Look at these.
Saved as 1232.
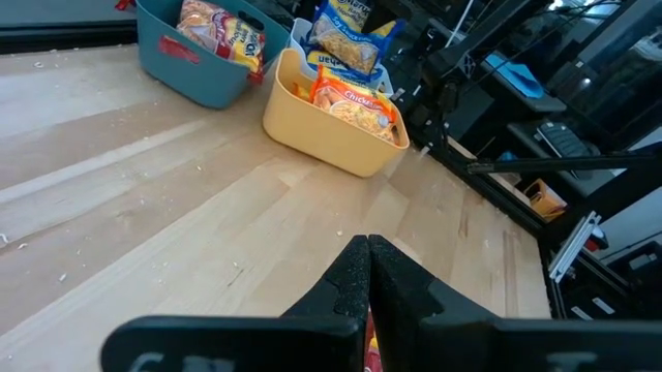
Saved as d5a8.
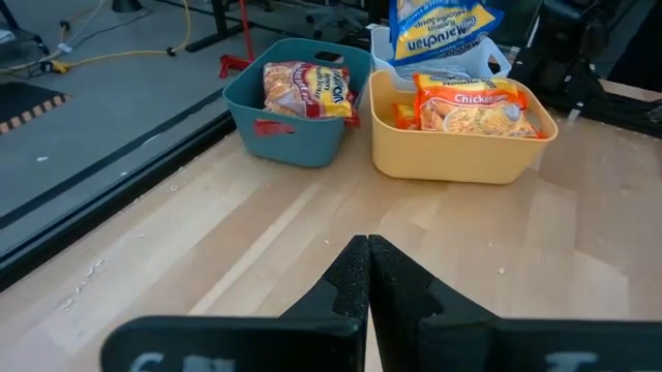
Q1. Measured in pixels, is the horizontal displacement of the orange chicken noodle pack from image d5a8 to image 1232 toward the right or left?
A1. Left.

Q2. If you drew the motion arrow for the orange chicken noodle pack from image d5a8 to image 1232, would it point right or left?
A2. Left.

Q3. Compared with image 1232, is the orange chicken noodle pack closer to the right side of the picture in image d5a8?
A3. Yes.

